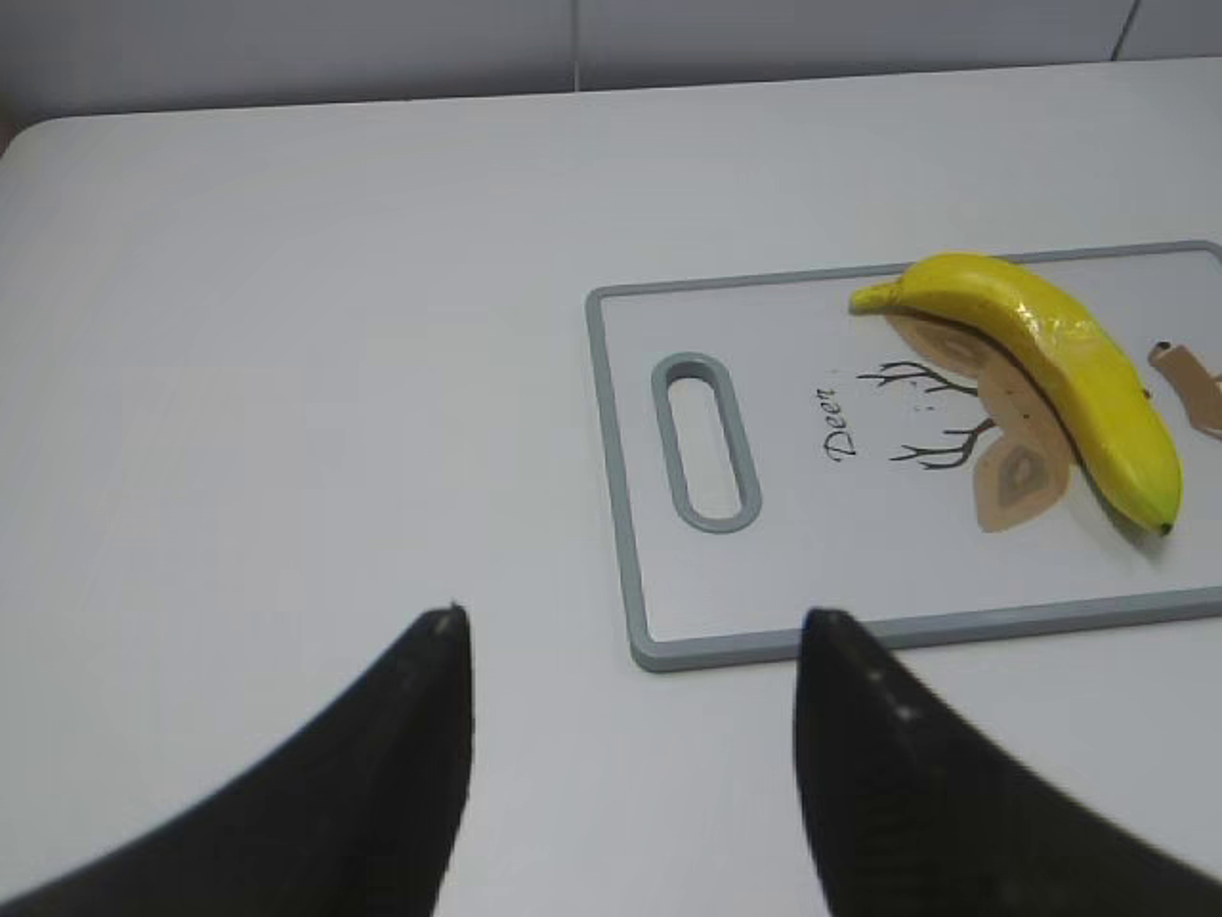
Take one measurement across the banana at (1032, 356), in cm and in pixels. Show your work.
Real span ≈ 15.9 cm
Edge pixels: (912, 266), (1181, 468)
Span in pixels = √((1181 − 912)² + (468 − 266)²) = 336 px
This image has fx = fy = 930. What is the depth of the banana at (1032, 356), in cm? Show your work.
Distance = focal length × real span ÷ span in pixels = 930 × 15.9 ÷ 336 = 44.0 cm
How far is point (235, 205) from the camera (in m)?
0.580
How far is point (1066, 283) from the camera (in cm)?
51.1
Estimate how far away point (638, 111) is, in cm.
63.8
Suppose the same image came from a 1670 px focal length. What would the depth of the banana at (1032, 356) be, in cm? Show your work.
Distance = focal length × real span ÷ span in pixels = 1670 × 15.9 ÷ 336 = 79.0 cm
